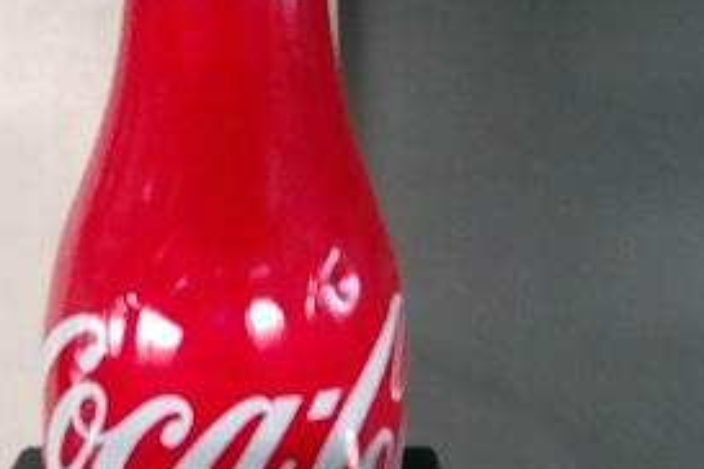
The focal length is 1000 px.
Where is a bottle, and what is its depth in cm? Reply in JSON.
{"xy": [223, 349], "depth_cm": 11.8}
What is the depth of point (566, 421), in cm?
27.3
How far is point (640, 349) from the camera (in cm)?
26.9
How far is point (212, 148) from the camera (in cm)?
12.1
